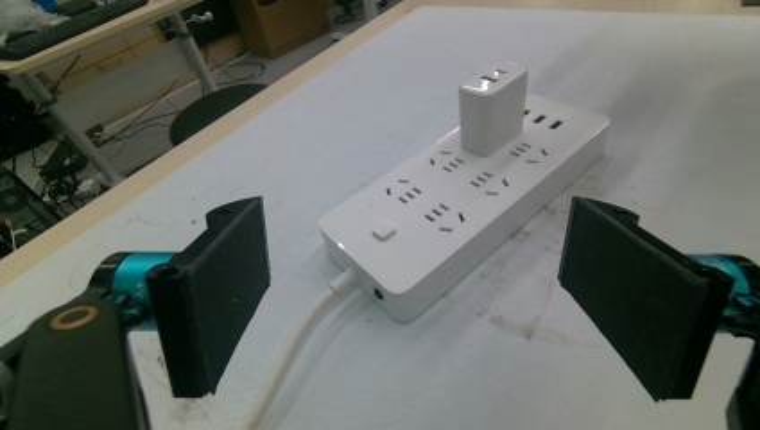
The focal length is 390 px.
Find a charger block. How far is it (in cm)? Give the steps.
Location: (492, 108)
Endpoints: (493, 67), (493, 153)
Size in pixels = 153 - 67 = 86 px
True size: about 5.8 cm
Depth = focal length * true size / size in pixels = 390 * 5.8 / 86 = 26.3 cm
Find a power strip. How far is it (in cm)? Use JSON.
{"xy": [466, 210], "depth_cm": 24.2}
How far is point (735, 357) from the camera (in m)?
0.183
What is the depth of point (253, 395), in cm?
20.9
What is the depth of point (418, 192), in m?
0.261
